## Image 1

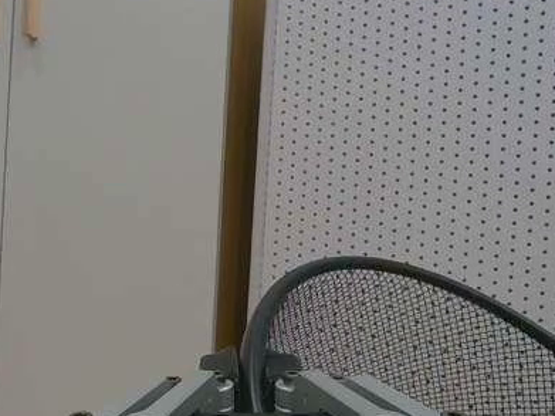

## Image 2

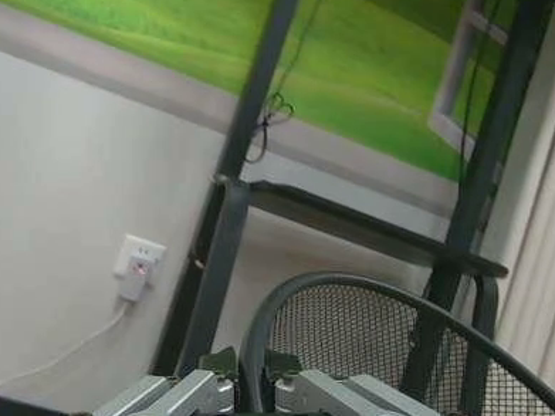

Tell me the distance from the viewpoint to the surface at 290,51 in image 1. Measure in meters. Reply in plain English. Somewhere near 0.768 metres.
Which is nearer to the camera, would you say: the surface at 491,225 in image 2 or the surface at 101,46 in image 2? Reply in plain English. Going with the surface at 101,46 in image 2.
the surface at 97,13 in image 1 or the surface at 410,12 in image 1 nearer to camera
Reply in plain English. The surface at 410,12 in image 1 is nearer the lens.
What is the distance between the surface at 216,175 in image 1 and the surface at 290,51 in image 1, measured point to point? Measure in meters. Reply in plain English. It comes to 0.199 metres.
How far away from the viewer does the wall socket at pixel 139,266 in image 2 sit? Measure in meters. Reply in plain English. It's roughly 1.071 metres from the lens.
